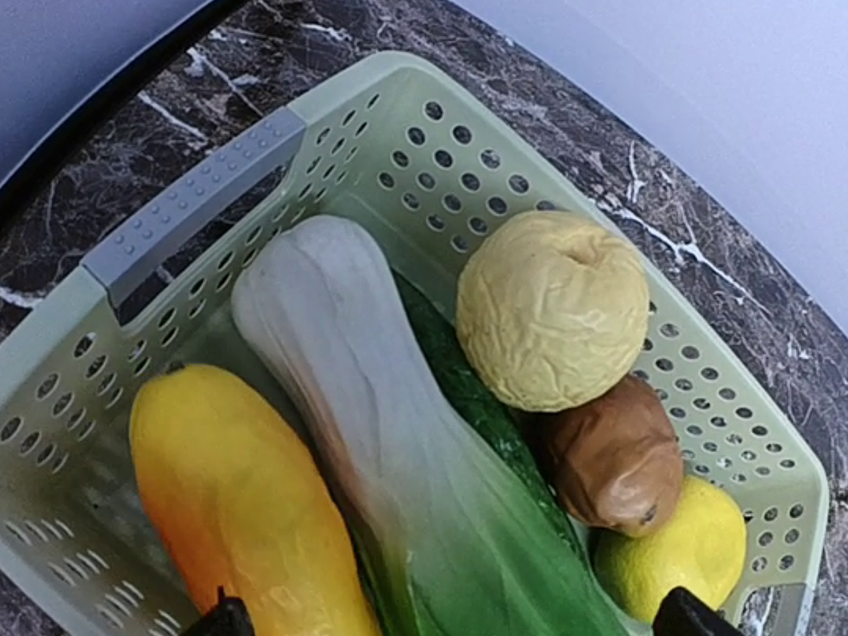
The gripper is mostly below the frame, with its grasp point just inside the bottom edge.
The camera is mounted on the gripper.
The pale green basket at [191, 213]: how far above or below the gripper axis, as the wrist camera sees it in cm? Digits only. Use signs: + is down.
-6.5
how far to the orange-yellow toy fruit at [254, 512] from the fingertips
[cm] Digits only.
6.2
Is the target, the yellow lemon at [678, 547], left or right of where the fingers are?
right
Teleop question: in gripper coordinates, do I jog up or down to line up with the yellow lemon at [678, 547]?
down
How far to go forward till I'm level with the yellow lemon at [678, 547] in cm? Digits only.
8.8
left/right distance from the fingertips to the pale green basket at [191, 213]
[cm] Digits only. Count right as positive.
-7.0
